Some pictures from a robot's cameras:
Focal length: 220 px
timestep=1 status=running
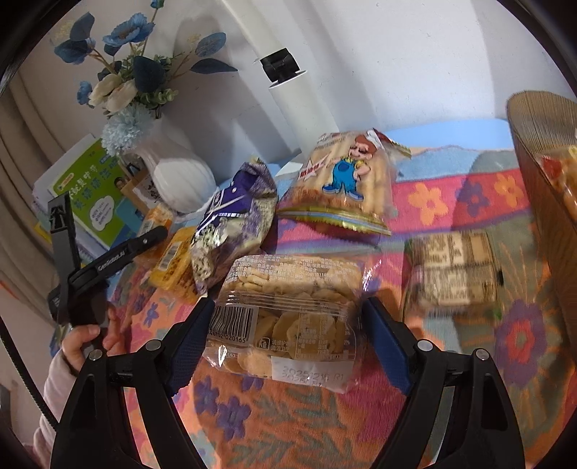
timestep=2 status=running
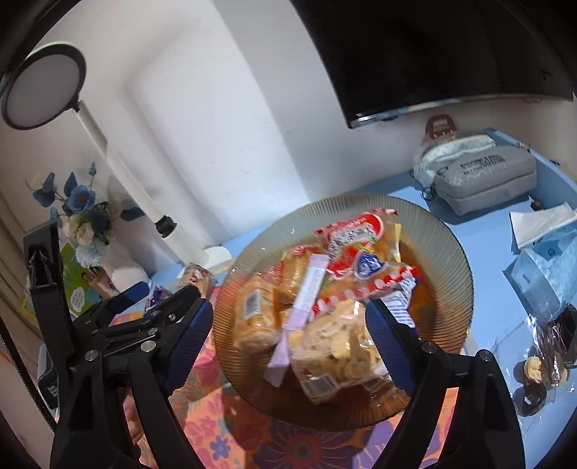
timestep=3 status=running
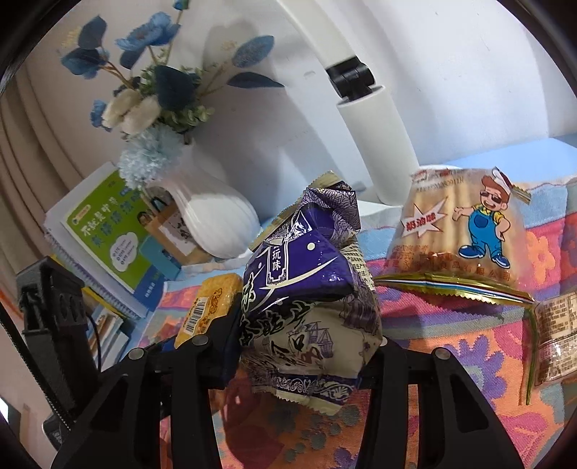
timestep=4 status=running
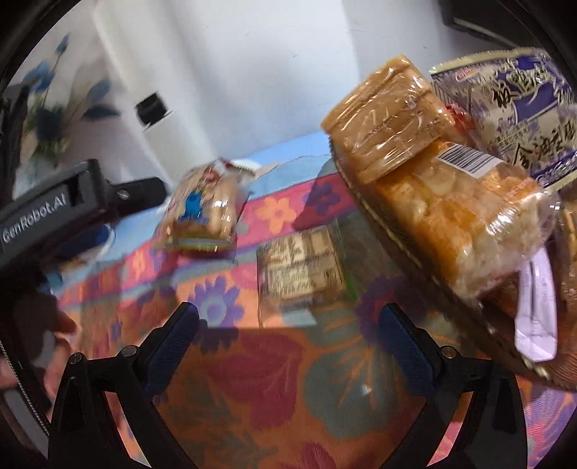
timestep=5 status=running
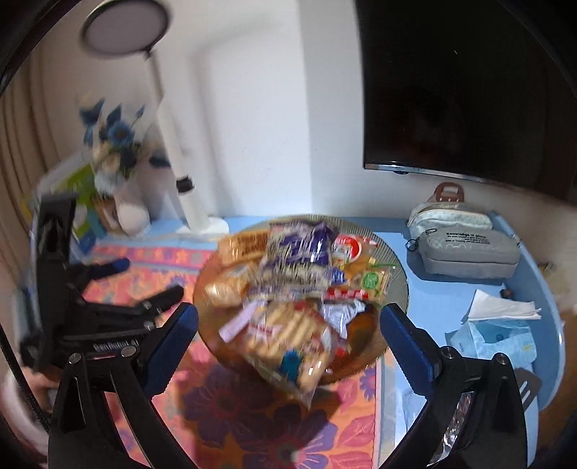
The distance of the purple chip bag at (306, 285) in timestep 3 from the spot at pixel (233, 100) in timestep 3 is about two hundred fifty-seven millimetres.
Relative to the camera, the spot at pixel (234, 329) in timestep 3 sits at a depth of eighty-seven millimetres.
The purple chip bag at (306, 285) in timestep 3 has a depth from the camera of seventy-three millimetres.
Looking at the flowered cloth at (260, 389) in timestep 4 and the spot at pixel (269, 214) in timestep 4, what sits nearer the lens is the flowered cloth at (260, 389) in timestep 4.
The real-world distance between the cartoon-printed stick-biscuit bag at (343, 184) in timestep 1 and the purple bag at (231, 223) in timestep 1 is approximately seventy-six millimetres.
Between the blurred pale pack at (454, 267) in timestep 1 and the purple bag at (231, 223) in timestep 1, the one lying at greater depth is the purple bag.
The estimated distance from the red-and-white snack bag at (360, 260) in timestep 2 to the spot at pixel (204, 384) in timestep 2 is two hundred sixty-two millimetres.
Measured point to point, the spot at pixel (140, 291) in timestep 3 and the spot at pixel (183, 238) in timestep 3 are one hundred forty-seven millimetres apart.
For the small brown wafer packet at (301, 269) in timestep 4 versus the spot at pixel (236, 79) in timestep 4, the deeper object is the spot at pixel (236, 79) in timestep 4.
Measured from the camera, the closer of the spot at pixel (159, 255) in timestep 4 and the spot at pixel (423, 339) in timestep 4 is the spot at pixel (423, 339) in timestep 4.
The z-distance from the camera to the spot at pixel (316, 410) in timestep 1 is ninety-two millimetres.
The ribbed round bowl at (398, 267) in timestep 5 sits two hundred fifty-two millimetres from the camera.
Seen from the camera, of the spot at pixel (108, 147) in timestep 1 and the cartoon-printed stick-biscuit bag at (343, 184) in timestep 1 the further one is the spot at pixel (108, 147) in timestep 1.
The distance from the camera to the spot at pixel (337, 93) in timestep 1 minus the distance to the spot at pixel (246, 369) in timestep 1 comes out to one hundred thirty-seven millimetres.
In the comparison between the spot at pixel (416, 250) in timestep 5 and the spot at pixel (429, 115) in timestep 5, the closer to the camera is the spot at pixel (429, 115) in timestep 5.
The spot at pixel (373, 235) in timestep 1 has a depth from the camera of one hundred thirty-nine millimetres.
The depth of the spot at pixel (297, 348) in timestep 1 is eighty-nine millimetres.
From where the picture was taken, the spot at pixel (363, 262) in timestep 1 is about one hundred thirty-five millimetres away.
